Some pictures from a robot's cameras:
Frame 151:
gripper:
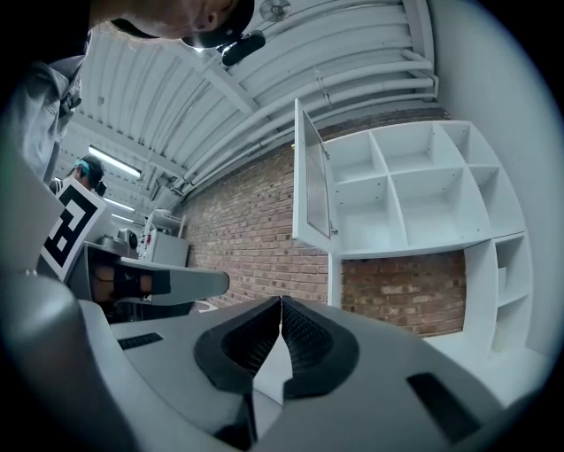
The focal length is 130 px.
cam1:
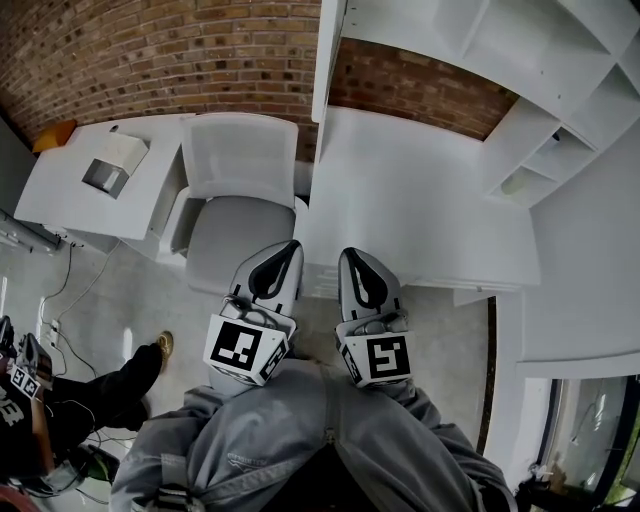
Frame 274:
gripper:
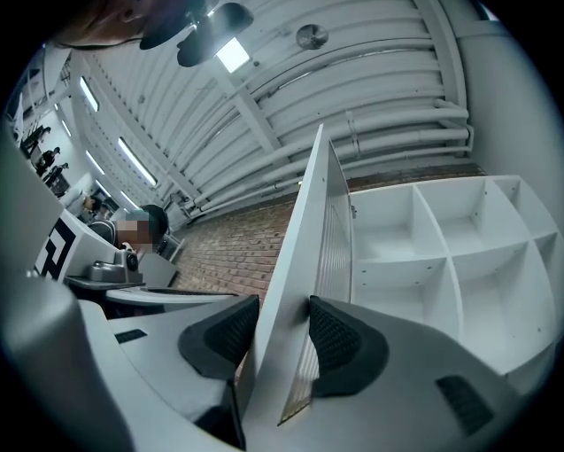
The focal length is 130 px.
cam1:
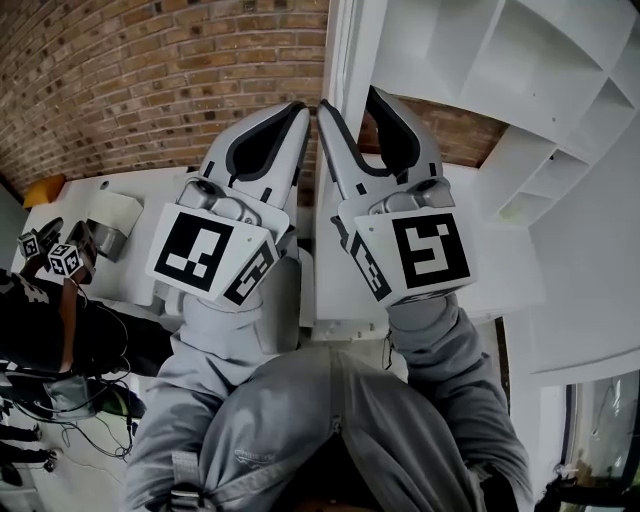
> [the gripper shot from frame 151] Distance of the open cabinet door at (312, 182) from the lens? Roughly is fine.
0.4 m
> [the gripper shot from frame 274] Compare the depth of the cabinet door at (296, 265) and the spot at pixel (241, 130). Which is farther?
the spot at pixel (241, 130)
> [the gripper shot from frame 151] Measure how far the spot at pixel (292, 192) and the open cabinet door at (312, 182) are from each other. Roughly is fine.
0.7 m
